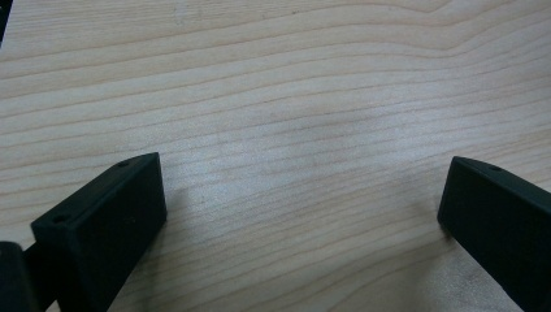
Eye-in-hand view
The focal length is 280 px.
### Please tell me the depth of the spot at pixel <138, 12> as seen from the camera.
approx. 13.8cm

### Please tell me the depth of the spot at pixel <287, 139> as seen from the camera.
approx. 11.1cm

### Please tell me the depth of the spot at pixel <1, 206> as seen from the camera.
approx. 10.2cm

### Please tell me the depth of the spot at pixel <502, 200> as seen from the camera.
approx. 6.5cm

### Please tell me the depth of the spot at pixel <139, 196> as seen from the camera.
approx. 7.3cm

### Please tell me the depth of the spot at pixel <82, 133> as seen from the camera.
approx. 11.3cm

